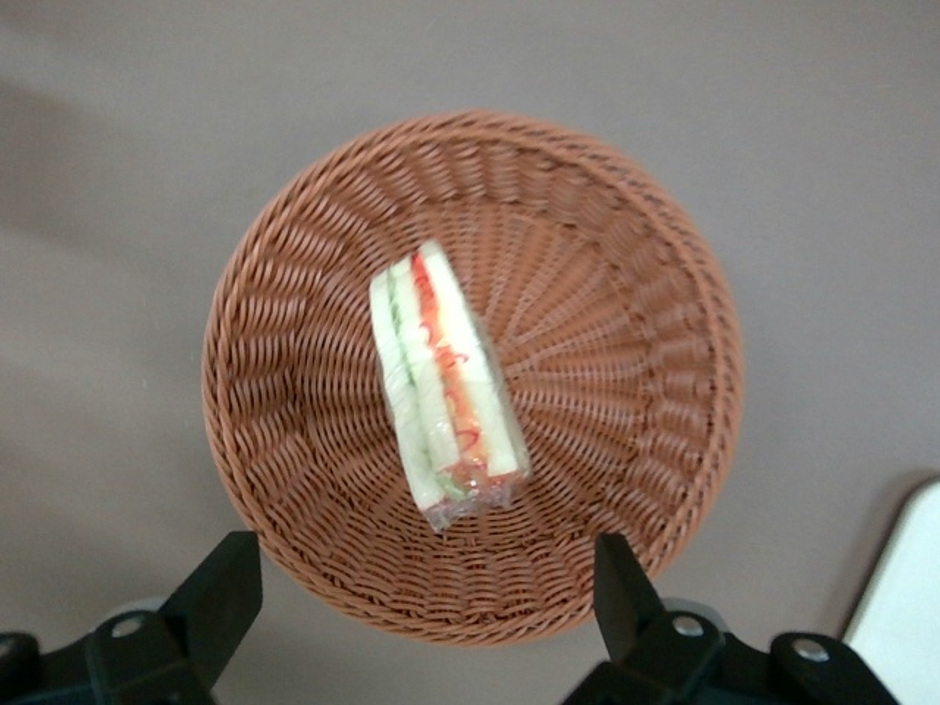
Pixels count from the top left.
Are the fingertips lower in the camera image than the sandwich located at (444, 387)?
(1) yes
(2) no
(1) yes
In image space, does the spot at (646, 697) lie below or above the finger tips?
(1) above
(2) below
(2) below
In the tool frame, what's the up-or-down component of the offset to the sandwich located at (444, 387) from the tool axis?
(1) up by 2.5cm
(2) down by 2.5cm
(1) up by 2.5cm
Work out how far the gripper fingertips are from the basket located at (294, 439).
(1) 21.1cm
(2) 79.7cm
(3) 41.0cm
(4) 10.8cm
(1) 21.1cm
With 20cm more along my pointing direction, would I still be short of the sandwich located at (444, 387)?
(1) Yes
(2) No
(2) No
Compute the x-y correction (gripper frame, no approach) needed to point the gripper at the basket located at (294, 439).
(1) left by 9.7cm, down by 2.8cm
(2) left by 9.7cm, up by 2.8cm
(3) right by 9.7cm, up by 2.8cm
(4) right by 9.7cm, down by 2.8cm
(1) left by 9.7cm, down by 2.8cm
